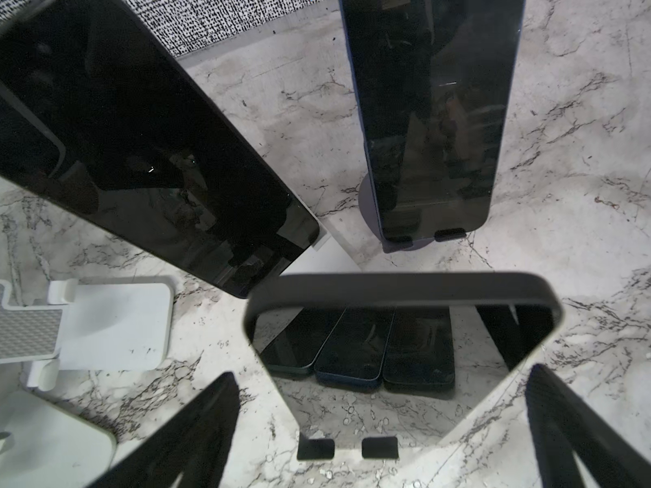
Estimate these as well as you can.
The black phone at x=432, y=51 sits 127mm from the gripper's fingertips.
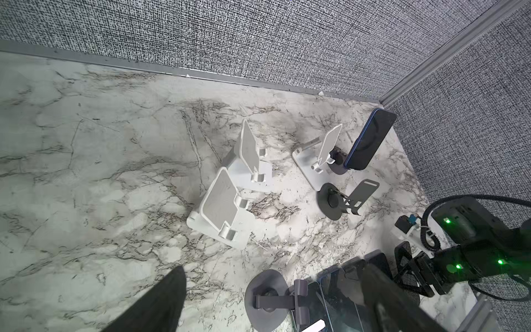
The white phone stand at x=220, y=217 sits 177mm from the gripper's fingertips.
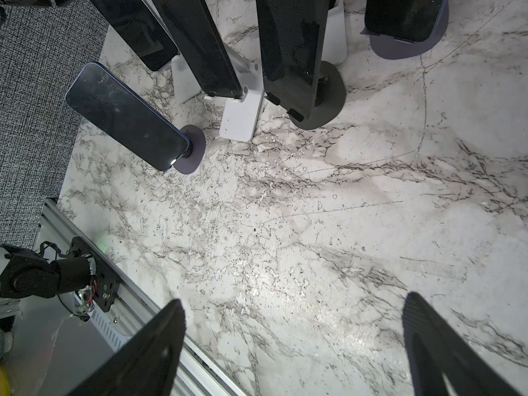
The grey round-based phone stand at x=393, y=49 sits 302mm from the gripper's fingertips.
